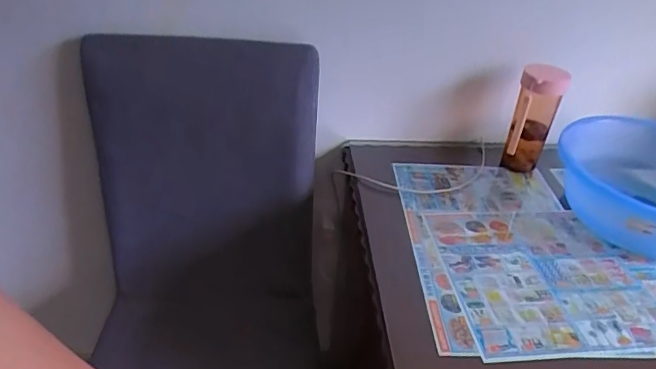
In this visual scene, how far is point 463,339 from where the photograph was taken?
2.180 feet

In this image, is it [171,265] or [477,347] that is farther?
[171,265]

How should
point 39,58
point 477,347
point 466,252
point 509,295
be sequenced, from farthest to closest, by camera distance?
point 39,58, point 466,252, point 509,295, point 477,347

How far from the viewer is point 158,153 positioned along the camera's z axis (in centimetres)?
112.4

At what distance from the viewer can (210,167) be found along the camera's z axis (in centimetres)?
113.8

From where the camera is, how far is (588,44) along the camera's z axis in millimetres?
985

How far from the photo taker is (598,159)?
1.057m

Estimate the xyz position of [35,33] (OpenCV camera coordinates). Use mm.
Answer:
(-567, -293, 983)

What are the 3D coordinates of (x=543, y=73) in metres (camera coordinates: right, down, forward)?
(0.402, -0.209, 0.949)

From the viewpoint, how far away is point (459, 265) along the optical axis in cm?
79.2

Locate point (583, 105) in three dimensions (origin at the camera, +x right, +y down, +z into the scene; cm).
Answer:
(57.9, -17.9, 114.9)

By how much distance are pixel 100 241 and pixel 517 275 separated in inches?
32.74

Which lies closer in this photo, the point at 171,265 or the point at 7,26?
the point at 7,26

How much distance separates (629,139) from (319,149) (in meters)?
0.693

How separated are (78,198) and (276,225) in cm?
42.1

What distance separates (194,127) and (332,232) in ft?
1.238

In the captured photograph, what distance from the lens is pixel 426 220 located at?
89.7 cm

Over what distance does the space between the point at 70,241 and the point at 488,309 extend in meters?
0.868

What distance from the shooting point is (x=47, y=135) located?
1045 mm

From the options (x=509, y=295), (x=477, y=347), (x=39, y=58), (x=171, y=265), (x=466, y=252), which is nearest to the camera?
(x=477, y=347)

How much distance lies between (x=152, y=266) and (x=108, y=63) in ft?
1.754

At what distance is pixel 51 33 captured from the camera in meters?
0.969
